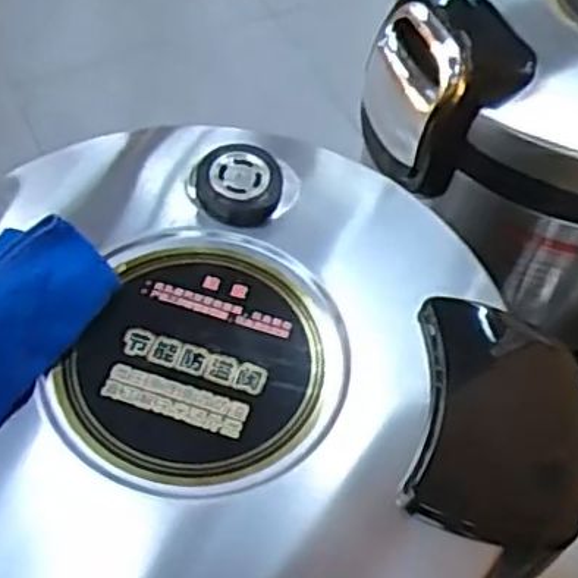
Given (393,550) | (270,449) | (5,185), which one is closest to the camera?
(270,449)

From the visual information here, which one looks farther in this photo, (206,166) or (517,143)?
(517,143)

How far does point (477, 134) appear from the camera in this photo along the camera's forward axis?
73.5cm

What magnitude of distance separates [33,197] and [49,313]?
20.88 inches

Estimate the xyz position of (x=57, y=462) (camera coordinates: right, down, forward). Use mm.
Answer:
(-221, 166, 785)

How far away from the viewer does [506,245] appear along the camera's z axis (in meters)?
0.87

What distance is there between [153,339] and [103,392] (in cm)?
5.0

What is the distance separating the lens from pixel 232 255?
579mm

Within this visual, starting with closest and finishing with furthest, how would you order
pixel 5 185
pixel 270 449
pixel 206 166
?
1. pixel 270 449
2. pixel 206 166
3. pixel 5 185

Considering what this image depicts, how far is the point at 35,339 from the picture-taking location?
1.634 ft

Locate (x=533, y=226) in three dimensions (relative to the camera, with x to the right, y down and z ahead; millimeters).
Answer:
(239, -60, 850)

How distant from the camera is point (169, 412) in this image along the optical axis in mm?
504

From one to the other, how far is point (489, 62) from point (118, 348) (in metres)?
0.39

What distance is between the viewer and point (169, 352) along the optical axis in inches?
20.93

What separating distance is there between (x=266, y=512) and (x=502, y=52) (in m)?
0.53

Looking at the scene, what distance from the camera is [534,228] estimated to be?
0.85 metres

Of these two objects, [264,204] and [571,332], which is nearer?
[264,204]

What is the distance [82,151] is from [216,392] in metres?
0.64

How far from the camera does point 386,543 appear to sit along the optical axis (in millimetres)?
812

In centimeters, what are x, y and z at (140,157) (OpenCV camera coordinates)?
(-18.3, -15.9, 104.0)

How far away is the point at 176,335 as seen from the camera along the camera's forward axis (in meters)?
0.54

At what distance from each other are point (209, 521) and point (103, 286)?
43.9cm
